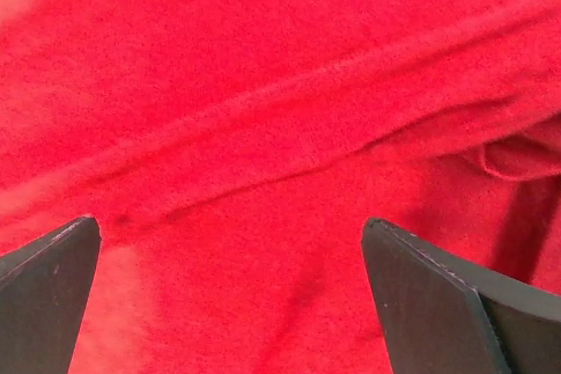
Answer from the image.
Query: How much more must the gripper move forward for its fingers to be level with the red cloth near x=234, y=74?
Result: 59 millimeters
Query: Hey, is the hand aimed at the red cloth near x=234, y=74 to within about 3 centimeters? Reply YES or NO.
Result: YES
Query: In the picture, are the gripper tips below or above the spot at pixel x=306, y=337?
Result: above
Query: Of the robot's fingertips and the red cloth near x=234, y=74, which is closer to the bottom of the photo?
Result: the robot's fingertips
